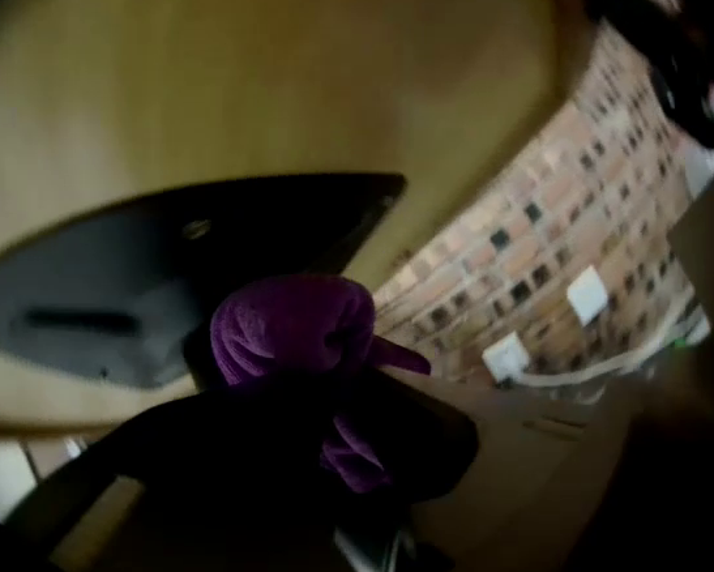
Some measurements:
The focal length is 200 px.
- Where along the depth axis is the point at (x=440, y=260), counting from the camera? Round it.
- roughly 0.44 m
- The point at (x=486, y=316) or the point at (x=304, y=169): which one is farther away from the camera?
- the point at (x=486, y=316)
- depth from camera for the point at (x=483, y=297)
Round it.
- roughly 0.41 m
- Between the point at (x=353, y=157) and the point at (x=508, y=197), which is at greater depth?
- the point at (x=508, y=197)
